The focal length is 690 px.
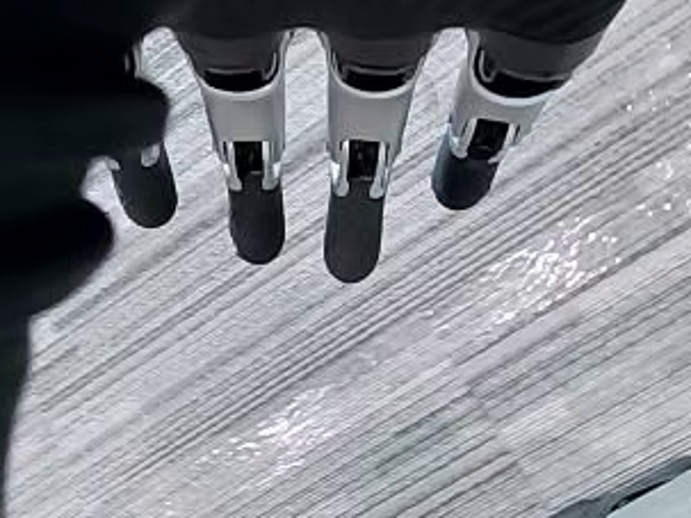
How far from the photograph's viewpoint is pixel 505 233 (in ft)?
1.935

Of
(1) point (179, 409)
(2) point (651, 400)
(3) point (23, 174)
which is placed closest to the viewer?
(3) point (23, 174)

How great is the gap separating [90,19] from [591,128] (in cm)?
59.8

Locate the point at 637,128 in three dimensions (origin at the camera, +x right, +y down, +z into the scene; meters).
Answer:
(0.239, -0.107, 0.587)

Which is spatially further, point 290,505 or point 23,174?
point 290,505

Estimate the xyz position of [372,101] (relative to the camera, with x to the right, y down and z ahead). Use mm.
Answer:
(5, -30, 135)

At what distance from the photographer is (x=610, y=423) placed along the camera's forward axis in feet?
1.754

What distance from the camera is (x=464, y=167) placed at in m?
0.164

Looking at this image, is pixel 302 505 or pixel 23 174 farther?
pixel 302 505

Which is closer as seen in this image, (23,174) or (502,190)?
(23,174)

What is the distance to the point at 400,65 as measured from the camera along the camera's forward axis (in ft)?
0.400

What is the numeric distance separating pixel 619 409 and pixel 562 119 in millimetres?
245

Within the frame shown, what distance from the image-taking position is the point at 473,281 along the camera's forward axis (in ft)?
1.920

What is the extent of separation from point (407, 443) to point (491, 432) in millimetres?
69

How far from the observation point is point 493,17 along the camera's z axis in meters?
0.084

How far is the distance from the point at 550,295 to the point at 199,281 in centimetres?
31.7

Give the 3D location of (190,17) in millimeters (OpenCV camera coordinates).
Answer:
(-17, -26, 75)

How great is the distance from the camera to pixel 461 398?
0.564m

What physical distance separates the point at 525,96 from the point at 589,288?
46.3 centimetres

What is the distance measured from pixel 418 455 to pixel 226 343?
0.200 metres

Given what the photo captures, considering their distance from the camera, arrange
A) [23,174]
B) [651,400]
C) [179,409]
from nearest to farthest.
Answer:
[23,174], [651,400], [179,409]

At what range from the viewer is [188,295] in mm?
651

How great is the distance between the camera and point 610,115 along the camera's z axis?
1.955 feet
